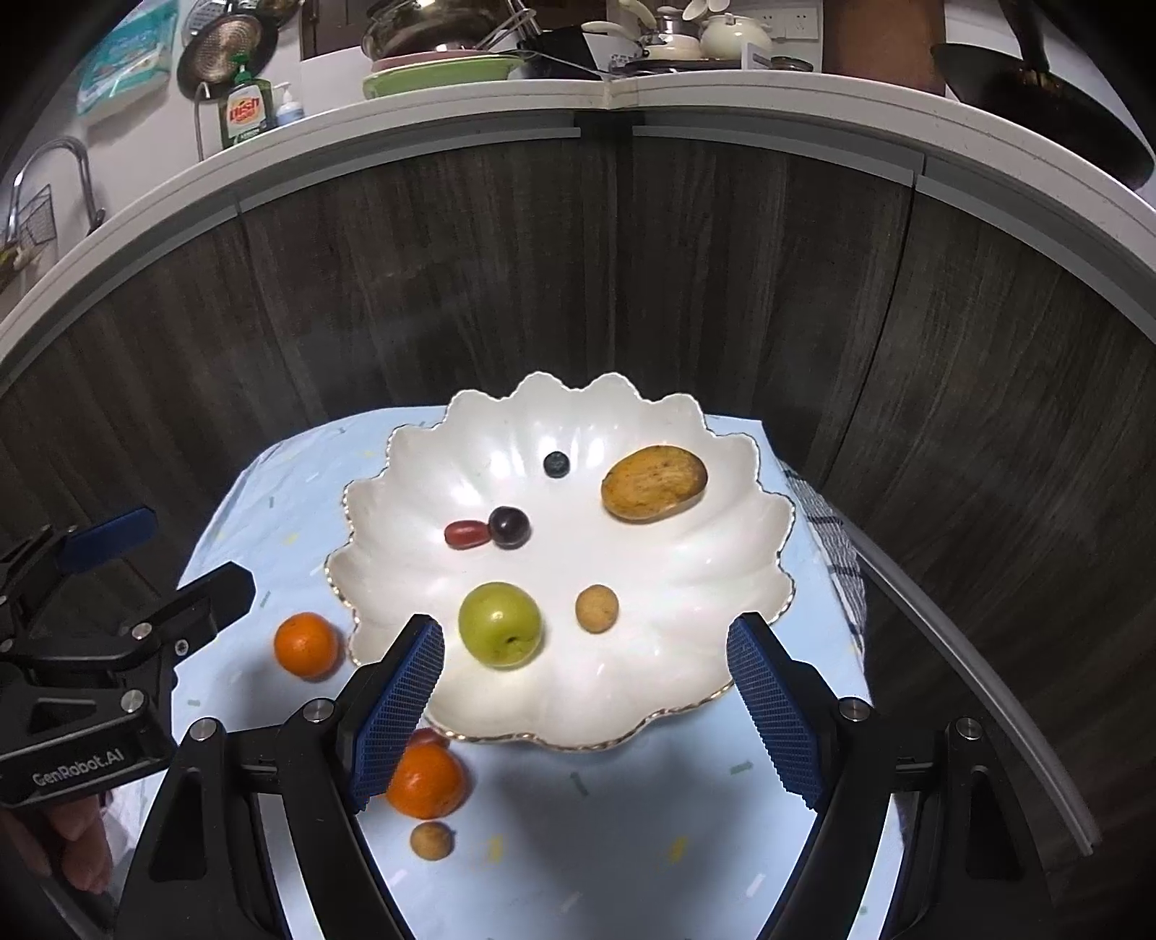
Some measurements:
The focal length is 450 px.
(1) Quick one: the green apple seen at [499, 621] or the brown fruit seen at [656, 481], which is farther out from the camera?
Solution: Probably the brown fruit.
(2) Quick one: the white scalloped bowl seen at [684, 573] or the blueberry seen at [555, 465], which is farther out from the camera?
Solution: Probably the blueberry.
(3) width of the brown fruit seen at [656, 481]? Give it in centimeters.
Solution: Probably around 5.0 cm.
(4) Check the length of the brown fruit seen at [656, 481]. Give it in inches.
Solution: 3.0 in or so.
